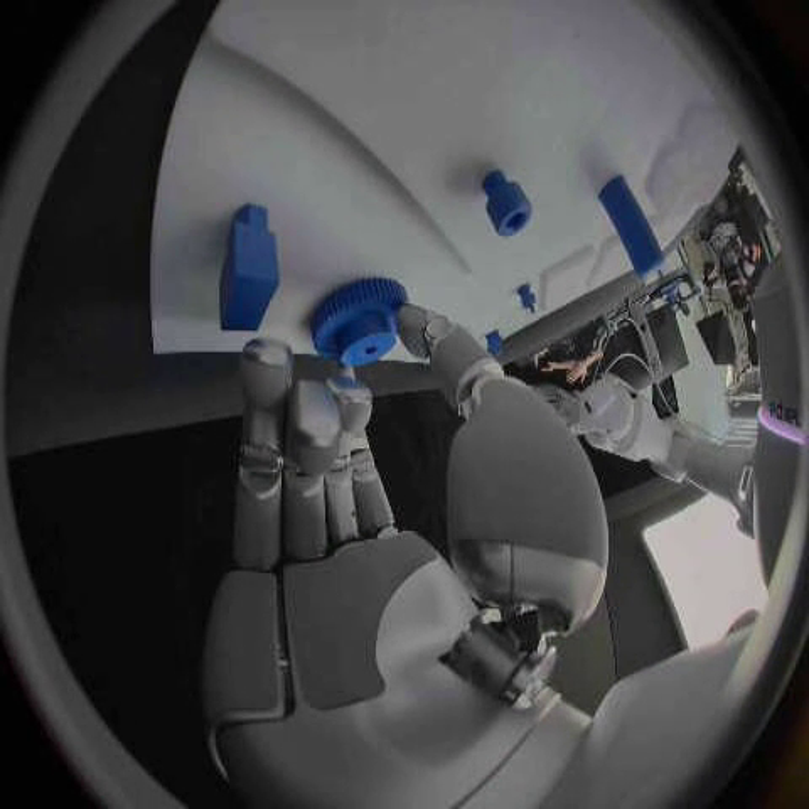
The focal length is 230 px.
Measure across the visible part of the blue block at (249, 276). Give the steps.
Actual size: about 3.1 cm
Edge pixels: (249, 204), (249, 331)
Size in pixels = 331 - 204 = 127 px
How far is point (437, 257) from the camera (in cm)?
11.0
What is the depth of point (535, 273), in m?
0.16
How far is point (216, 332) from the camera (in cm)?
9.2
